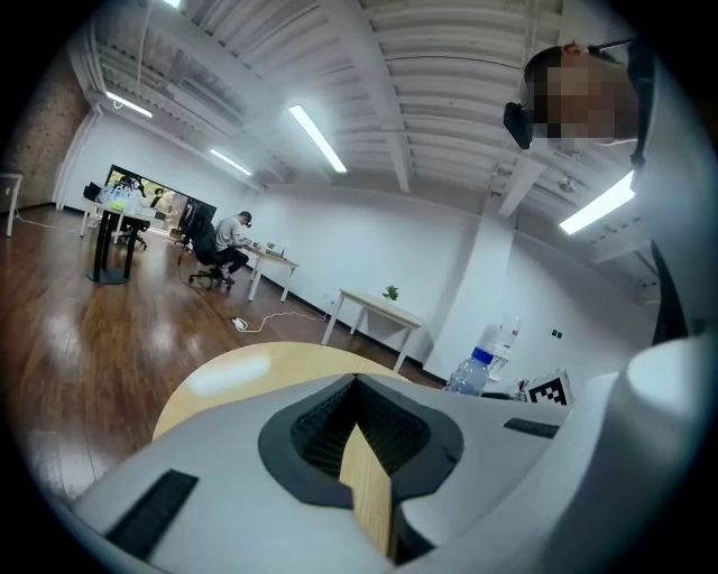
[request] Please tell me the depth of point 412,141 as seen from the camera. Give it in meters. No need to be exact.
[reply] about 1.6 m
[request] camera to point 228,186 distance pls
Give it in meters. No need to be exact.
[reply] about 3.5 m
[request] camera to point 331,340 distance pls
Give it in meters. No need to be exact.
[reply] about 2.1 m
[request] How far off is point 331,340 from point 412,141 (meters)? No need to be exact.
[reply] about 2.7 m
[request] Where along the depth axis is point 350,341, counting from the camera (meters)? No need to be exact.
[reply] about 2.3 m
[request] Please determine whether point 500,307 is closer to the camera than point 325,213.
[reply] yep
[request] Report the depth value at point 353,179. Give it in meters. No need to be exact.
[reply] about 2.7 m
